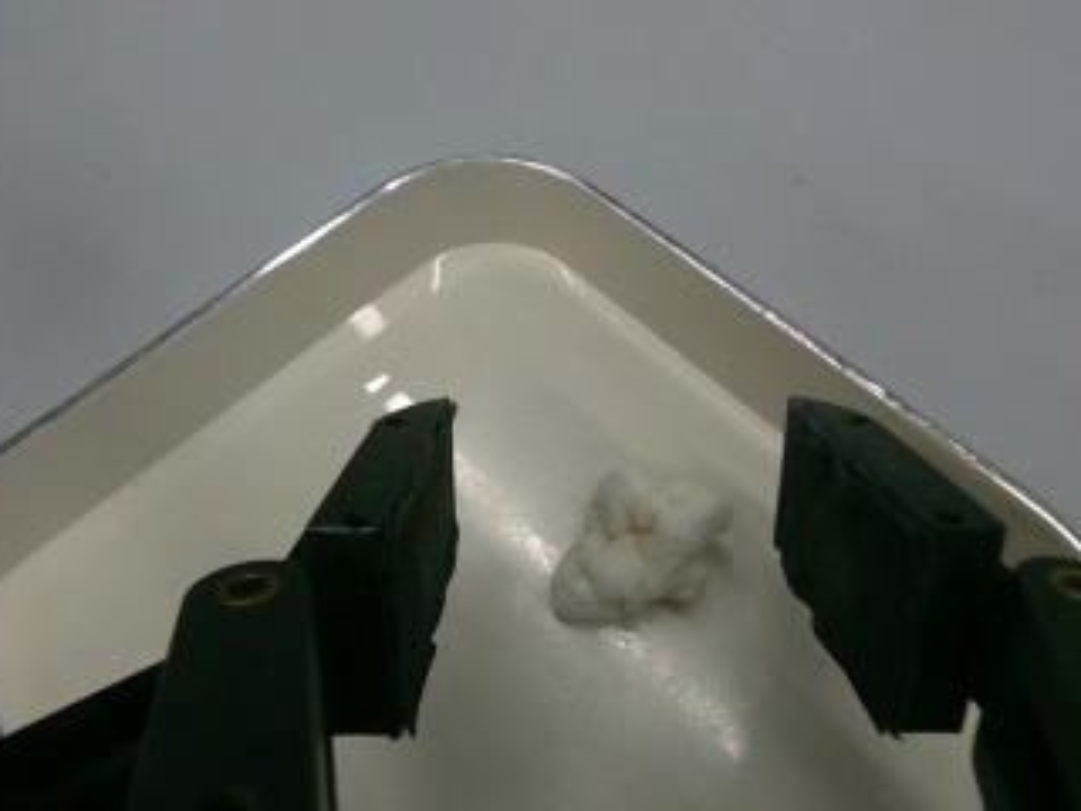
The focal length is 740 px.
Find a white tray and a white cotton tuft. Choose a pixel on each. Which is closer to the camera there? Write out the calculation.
White tray: at (484, 292), depth: about 15.2 cm
White cotton tuft: at (633, 566), depth: about 10.8 cm
Depths: 10.8 < 15.2
Answer: white cotton tuft
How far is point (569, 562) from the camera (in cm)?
11.4
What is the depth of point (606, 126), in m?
0.177
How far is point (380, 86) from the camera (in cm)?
19.2
